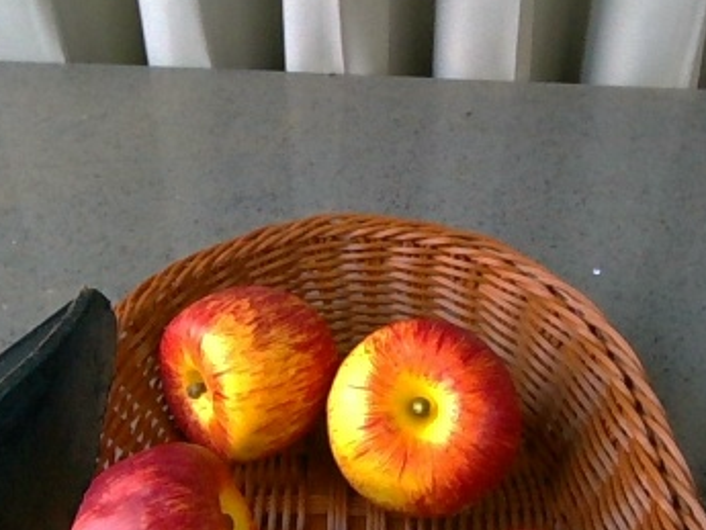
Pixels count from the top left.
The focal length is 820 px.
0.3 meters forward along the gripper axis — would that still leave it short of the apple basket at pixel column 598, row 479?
Nope
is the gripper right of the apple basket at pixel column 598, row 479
Nope
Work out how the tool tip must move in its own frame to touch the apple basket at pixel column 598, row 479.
Right 0.080 meters, down 0.191 meters, forward 0.125 meters
